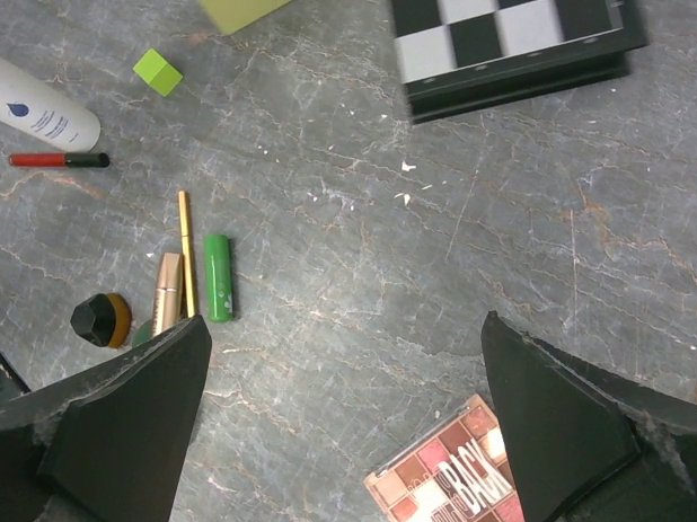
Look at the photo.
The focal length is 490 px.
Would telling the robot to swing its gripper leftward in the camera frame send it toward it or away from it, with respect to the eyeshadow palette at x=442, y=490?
away from it
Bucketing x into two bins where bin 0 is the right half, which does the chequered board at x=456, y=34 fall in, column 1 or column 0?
column 0
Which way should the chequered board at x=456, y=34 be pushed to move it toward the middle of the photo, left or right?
left
